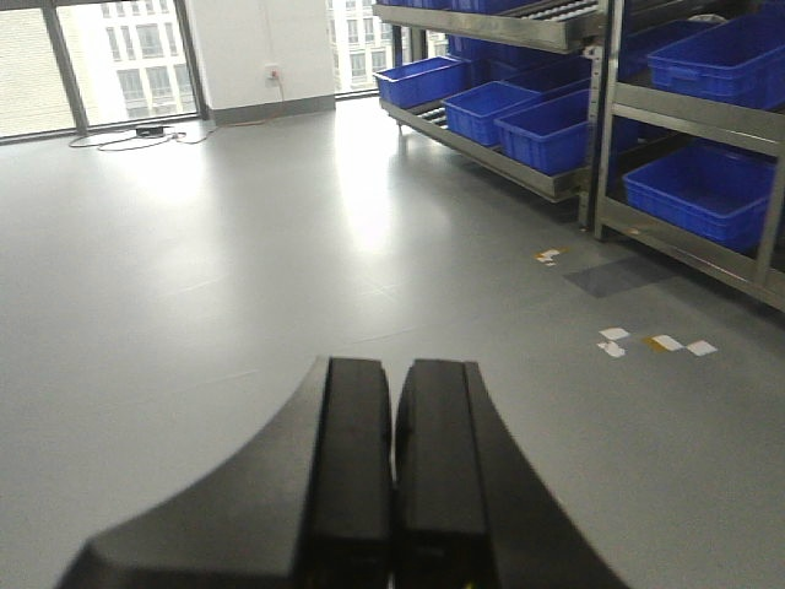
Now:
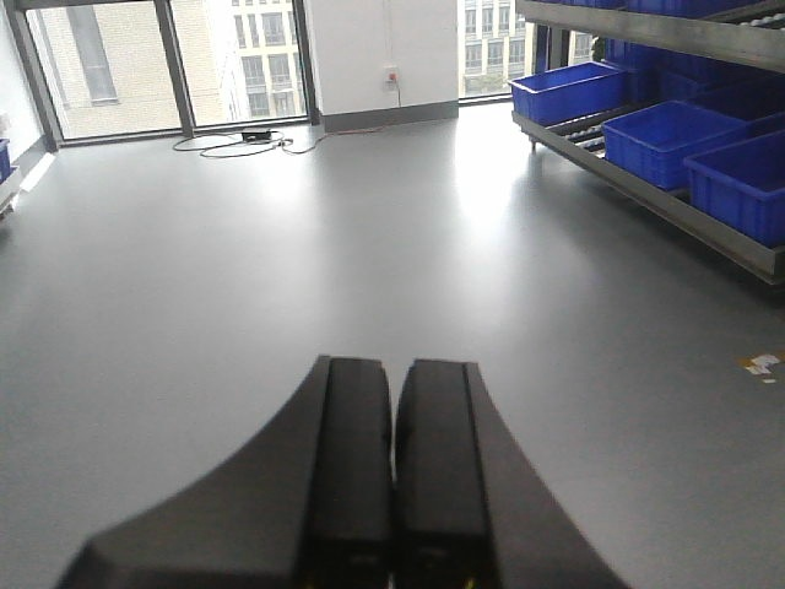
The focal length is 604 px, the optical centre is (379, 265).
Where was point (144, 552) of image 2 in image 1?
on the gripper
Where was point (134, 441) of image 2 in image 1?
[119, 451]
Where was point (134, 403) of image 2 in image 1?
[119, 412]
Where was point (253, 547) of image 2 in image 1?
on the gripper
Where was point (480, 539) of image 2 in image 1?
on the gripper
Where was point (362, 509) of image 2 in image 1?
on the gripper
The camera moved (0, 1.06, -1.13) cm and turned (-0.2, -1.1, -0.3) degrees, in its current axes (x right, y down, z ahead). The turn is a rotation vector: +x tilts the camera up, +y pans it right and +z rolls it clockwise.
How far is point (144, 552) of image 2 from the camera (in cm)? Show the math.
Match in image 1: it moves with the camera, so can't triangulate
Estimated depth ~ 6.9 cm
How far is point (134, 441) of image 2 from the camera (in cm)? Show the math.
Match in image 1: (119, 451)
Lens distortion: small
Corrected for the turn = (119, 451) rotated by (0.2, 1.1, 0.3) degrees = (132, 446)
Parallax in y = 446 - 441 = 5 px, too small to triangulate
Estimated depth ~ 143.7 cm
